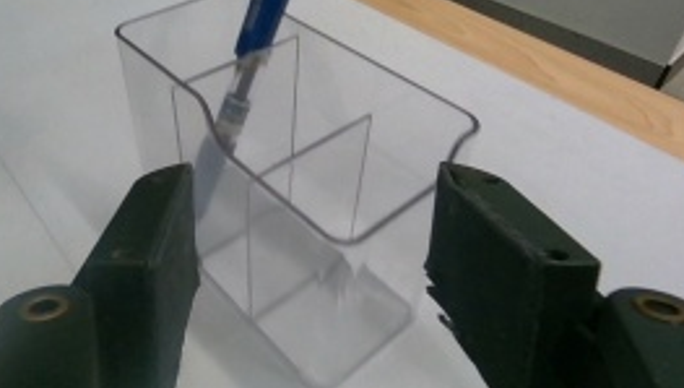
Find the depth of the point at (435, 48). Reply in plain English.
Around 414 mm.
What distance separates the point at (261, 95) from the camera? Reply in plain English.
Its depth is about 225 mm.
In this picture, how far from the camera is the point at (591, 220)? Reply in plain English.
301 mm from the camera.
